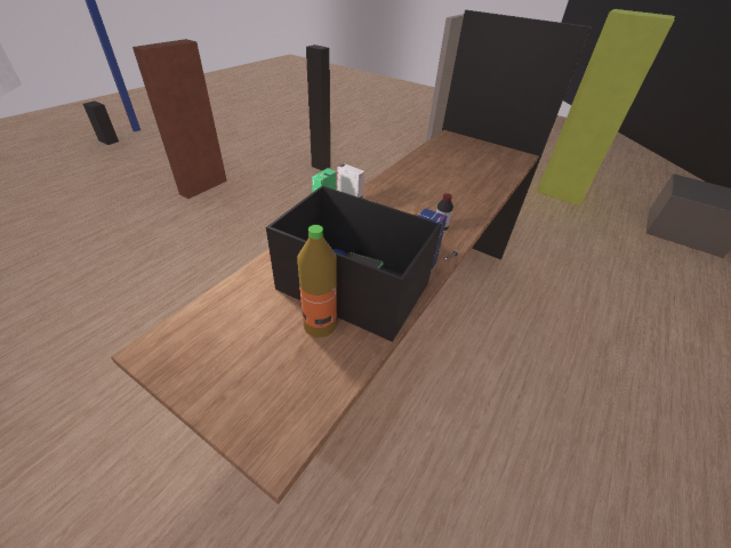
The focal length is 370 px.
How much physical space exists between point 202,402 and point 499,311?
1635 millimetres

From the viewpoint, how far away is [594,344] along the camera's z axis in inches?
74.13

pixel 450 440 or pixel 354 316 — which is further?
pixel 450 440

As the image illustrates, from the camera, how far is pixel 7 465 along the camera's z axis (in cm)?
132.3

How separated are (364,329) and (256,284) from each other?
0.36 m

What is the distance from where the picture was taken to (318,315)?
90.1 cm

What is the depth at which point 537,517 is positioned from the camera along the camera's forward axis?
1287 millimetres

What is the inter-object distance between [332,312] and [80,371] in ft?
4.59

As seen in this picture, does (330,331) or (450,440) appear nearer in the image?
(330,331)

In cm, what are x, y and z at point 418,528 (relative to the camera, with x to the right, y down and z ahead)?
(17.9, 85.9, 124.6)

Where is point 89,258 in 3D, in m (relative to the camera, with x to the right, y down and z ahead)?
(-1.620, -0.091, 2.165)

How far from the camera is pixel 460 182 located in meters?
1.64

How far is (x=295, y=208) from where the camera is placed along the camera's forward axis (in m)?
1.01

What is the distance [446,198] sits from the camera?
1276 millimetres

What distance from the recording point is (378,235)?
1108 mm

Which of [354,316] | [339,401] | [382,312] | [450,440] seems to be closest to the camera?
[339,401]

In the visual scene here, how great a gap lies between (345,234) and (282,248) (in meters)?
0.27

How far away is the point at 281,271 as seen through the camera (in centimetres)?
101.2

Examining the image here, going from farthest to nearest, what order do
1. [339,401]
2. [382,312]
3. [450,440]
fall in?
1. [450,440]
2. [382,312]
3. [339,401]

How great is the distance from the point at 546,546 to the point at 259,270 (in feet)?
4.29

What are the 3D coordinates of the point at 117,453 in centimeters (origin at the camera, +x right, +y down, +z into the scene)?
(-92.4, 66.9, 137.1)

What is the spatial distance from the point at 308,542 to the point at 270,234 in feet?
3.32

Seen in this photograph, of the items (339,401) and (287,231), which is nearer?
(339,401)
